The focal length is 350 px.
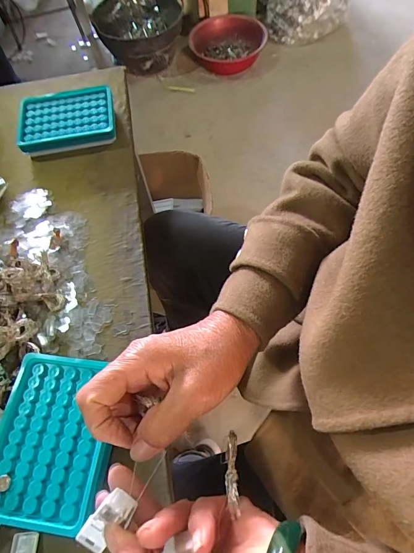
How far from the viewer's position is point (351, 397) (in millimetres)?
196

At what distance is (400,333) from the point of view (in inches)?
7.16

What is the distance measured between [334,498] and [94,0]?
2090 mm

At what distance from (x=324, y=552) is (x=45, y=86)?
685 millimetres

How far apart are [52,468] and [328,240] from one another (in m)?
0.294

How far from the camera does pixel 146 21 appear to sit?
66.12 inches

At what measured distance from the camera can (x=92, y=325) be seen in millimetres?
364

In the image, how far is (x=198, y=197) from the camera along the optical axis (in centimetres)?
119.3

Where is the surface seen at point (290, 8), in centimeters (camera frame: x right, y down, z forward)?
(37.0, -119.3, 154.6)

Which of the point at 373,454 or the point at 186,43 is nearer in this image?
the point at 373,454

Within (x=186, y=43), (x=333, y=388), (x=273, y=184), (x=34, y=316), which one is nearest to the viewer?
(x=333, y=388)

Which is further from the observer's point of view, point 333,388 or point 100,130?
point 100,130

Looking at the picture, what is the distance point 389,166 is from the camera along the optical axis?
176 millimetres

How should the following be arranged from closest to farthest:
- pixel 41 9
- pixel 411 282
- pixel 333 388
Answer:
pixel 411 282
pixel 333 388
pixel 41 9

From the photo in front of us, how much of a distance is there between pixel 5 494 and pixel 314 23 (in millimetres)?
1987

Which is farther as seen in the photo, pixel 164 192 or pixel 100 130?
pixel 164 192

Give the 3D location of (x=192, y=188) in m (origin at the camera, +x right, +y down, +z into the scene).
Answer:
(-0.048, -0.294, 1.158)

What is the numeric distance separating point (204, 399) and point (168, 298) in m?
0.319

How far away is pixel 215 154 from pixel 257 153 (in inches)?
8.38

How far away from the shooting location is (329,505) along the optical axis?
0.379 m

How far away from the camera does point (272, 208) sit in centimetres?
31.9

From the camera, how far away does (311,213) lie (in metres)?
0.298

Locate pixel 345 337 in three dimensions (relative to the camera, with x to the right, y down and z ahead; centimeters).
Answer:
(7.7, 3.4, 19.4)
